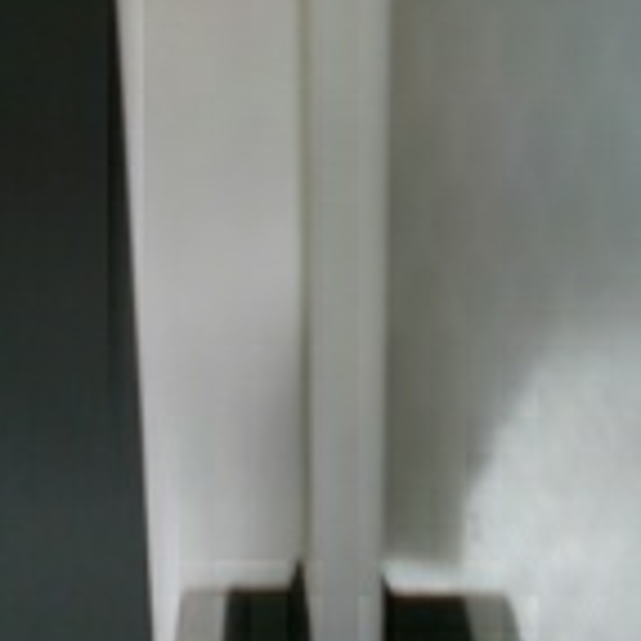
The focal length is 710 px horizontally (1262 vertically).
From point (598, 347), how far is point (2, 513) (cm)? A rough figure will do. 11cm
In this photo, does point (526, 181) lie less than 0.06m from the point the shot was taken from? nope
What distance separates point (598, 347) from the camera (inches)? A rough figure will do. 4in
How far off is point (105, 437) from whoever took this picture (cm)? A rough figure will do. 13cm
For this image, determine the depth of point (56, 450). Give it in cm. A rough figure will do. 13cm
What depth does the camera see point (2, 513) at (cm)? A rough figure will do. 13cm
